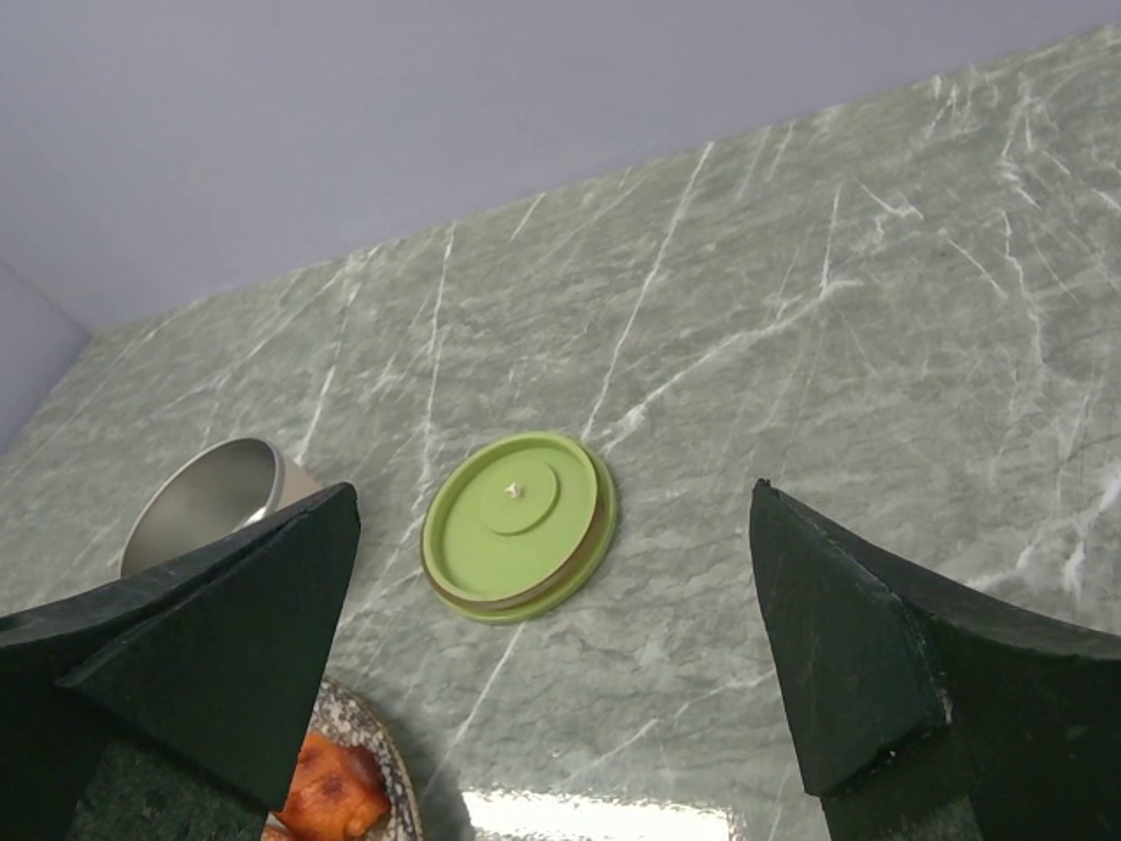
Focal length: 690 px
Input: To avoid crossing, the arm entering from the image's right edge should take which object, the green lid at pixel (x=519, y=526) or the orange food chunk at pixel (x=337, y=796)?
Output: the green lid
Input: Would turning the camera left swing it away from or toward the speckled plate at pixel (x=344, y=717)?
Output: toward
Input: Put a dot at the midpoint of the green lid at pixel (x=519, y=526) and the orange food chunk at pixel (x=337, y=796): is the green lid at pixel (x=519, y=526) to the dot's left or right?
Output: right
